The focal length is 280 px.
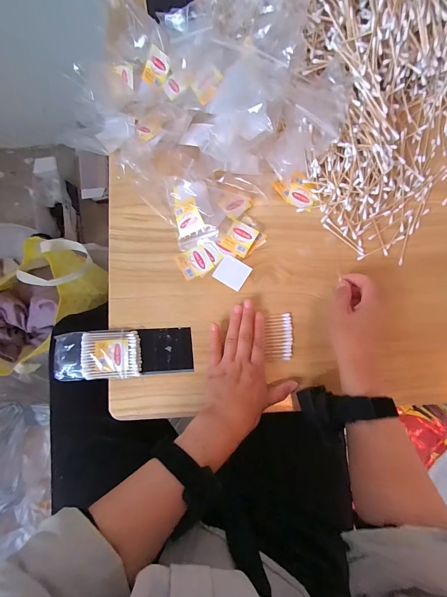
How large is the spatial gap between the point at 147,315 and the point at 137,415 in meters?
0.135

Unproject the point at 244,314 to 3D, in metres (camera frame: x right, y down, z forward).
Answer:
(0.029, 0.022, 0.373)

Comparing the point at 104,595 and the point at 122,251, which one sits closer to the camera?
the point at 104,595

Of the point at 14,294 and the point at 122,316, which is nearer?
the point at 122,316

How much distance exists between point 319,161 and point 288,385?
30.7 cm

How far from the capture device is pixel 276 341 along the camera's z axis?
377 mm

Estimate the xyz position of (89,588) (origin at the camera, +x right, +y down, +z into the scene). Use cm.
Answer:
(-9.5, 20.4, 19.4)

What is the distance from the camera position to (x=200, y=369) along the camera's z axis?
37.7cm

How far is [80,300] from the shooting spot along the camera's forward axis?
679 millimetres

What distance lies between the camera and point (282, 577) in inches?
10.60

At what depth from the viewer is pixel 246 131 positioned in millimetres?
357

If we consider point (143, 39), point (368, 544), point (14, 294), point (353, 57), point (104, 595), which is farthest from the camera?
point (14, 294)

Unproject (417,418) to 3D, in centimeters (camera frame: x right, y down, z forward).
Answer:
(60.8, 37.7, 84.6)

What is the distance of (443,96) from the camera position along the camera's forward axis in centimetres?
40.7

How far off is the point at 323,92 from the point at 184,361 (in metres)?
0.398

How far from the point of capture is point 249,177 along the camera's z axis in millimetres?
380

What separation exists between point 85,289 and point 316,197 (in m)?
0.557

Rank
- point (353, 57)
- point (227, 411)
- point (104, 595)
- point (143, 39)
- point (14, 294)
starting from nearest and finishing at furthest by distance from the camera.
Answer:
point (104, 595)
point (227, 411)
point (353, 57)
point (143, 39)
point (14, 294)

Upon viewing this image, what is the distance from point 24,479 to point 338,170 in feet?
3.186

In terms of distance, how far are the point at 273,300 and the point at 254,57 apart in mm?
301

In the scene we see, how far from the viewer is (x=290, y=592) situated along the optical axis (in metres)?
0.254

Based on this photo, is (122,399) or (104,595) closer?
(104,595)

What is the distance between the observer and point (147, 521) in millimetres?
230
